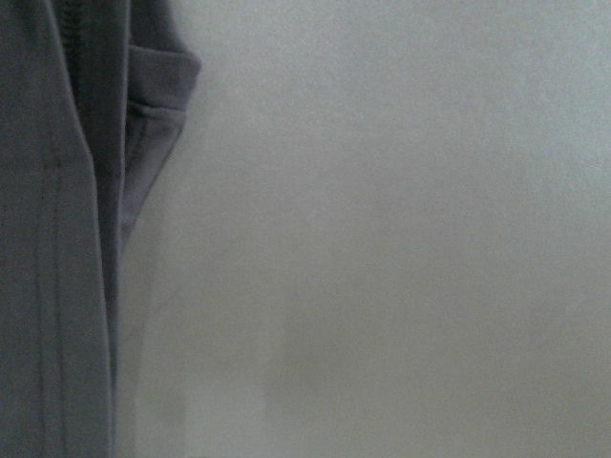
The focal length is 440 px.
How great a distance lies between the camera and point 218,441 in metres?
0.161

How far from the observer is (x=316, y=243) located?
0.169m

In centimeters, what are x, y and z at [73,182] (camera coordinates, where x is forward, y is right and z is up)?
(13.9, -7.3, 1.4)

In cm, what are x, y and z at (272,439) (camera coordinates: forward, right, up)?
(16.7, -1.3, -8.0)

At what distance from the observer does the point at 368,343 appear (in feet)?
0.577

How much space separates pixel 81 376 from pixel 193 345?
1.42 inches

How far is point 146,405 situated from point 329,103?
0.421ft

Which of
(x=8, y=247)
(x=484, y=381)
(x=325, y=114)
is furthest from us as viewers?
(x=484, y=381)

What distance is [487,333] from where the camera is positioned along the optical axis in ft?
0.626

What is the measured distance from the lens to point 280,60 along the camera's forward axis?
0.534ft

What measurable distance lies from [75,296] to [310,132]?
0.323 ft

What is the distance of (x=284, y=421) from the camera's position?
0.550 feet

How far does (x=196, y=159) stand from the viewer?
15.6 cm

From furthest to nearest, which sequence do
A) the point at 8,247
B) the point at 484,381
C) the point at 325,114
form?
the point at 484,381, the point at 325,114, the point at 8,247

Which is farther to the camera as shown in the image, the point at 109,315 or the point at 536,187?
the point at 536,187

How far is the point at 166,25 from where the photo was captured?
14.8 cm

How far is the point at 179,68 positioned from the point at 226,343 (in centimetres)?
9.7

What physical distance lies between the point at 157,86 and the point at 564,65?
0.175 m

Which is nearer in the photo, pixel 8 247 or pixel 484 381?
pixel 8 247

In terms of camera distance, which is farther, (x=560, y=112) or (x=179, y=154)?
(x=560, y=112)

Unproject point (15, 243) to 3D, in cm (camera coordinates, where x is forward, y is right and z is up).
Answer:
(13.8, -9.1, -0.5)

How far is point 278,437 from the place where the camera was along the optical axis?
16.7 cm
